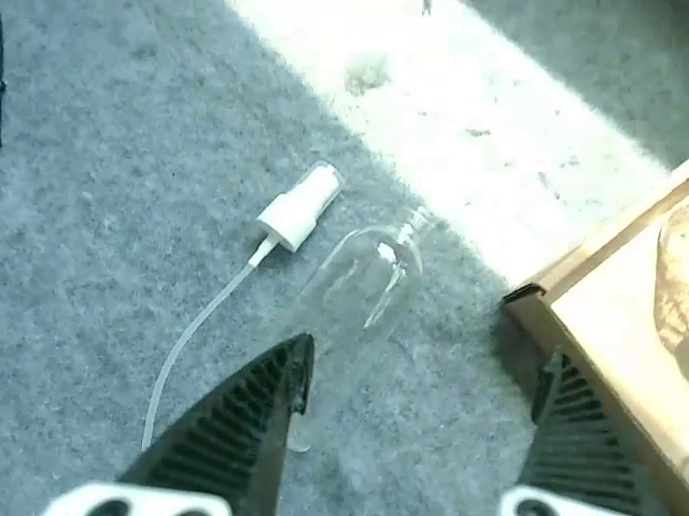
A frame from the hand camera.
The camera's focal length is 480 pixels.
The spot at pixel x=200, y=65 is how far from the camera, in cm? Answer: ~25.2 cm.
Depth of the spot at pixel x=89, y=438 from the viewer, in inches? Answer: ~8.1 in.
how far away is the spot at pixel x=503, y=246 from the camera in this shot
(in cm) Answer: ~22.9 cm.
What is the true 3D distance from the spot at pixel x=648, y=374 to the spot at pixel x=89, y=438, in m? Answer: ~0.243 m.
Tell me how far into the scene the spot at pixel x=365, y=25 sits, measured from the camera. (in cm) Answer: ~26.1 cm.
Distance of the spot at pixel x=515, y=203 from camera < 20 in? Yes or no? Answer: Yes.
